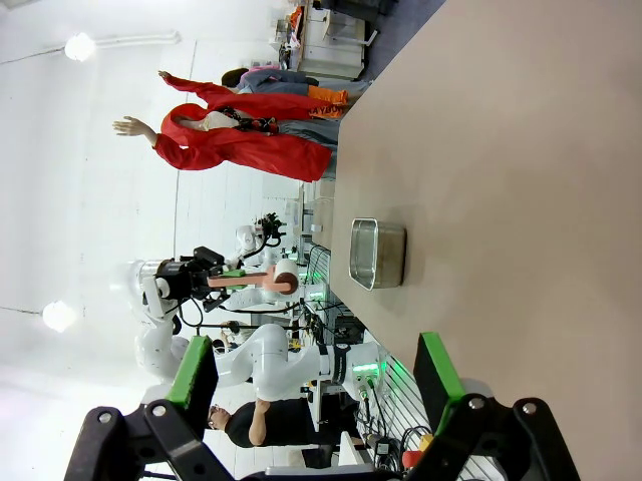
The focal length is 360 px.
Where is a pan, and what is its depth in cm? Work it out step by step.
Location: (378, 254)
Edges: (375, 289), (380, 220)
Size in the image = √((380 − 375)² + (289 − 220)²) = 69 px
Real size ≈ 11.8 cm
Depth = focal length × real size ÷ size in the image = 360 × 11.8 ÷ 69 = 61.6 cm
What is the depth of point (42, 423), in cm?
322.6
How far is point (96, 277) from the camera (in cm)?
419.6
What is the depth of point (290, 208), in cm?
481.6
